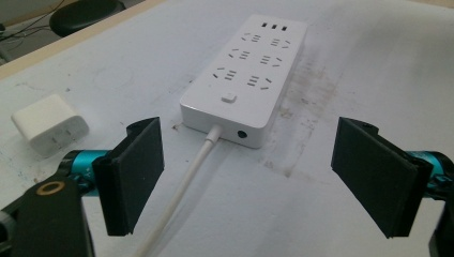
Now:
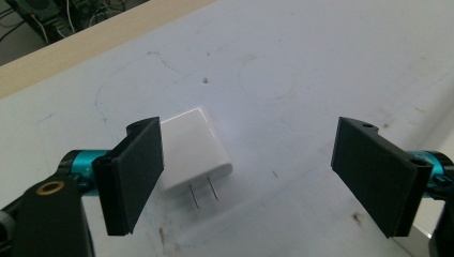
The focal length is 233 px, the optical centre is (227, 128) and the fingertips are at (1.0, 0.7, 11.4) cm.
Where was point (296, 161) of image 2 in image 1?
[135, 113]
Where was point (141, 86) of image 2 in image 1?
[12, 105]
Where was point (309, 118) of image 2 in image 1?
[143, 90]
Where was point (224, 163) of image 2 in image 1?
[73, 116]
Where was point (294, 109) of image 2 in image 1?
[133, 88]
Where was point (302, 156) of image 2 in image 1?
[139, 110]
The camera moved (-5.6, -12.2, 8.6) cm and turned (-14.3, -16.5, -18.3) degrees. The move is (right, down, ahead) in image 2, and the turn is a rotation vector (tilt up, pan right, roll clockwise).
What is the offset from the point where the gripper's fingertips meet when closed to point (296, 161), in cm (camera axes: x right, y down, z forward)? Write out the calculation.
Same point in image 1: (135, 113)
Lens distortion: small
Corrected for the turn = (135, 113) rotated by (14.3, 16.5, 18.3) degrees = (221, 38)
Disparity in y = 38 - 161 = -123 px
Pixels from centre = 38 - 128 = -90 px
Depth = (focal length · move down - pixels from centre · move ahead) / disparity = (233 · (-12.2) - (-90) · 8.6) / (-123) = (-2842.6 - (-774)) / (-123) = -2068.6 / (-123) = 16.8 cm
Right of the camera = (x - centre x) · depth / focal length = (296 - 227) · 16.8 / 233 = 5.0 cm
Down from the camera = (y - centre y) · depth / focal length = (161 - 128) · 16.8 / 233 = 2.4 cm
Offset = (right, down, depth) - fingertips = (5.0, 2.4, 16.8) - (1.0, 0.7, 11.4) = (4.0, 1.7, 5.4) cm
Between the fingers? no
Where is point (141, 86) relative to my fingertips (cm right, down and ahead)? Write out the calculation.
Same point in image 1: (12, 105)
Lens distortion: small
Corrected for the turn = (12, 105) rotated by (14.3, 16.5, 18.3) degrees = (124, 3)
Disparity in y = 3 - 86 = -83 px
Pixels from centre = 3 - 128 = -125 px
Depth = (focal length · move down - pixels from centre · move ahead) / disparity = (233 · (-12.2) - (-125) · 8.6) / (-83) = (-2842.6 - (-1075)) / (-83) = -1767.6 / (-83) = 21.3 cm
Right of the camera = (x - centre x) · depth / focal length = (141 - 227) · 21.3 / 233 = -7.9 cm
Down from the camera = (y - centre y) · depth / focal length = (86 - 128) · 21.3 / 233 = -3.8 cm
Offset = (right, down, depth) - fingertips = (-7.9, -3.8, 21.3) - (1.0, 0.7, 11.4) = (-8.9, -4.5, 9.9) cm
Between the fingers? no
